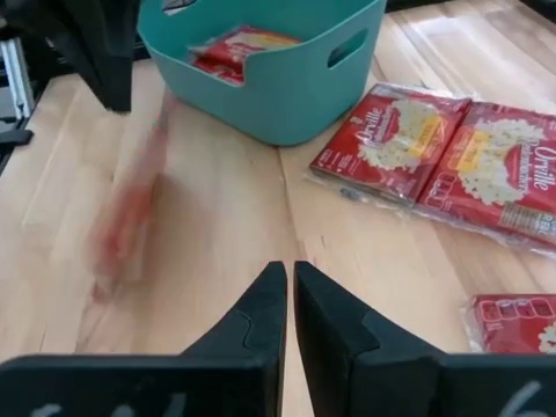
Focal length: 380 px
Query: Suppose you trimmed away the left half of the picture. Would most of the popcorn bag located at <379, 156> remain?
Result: yes
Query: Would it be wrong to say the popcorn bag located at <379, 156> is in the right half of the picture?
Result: no
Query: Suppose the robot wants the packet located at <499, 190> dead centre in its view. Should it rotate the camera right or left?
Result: right
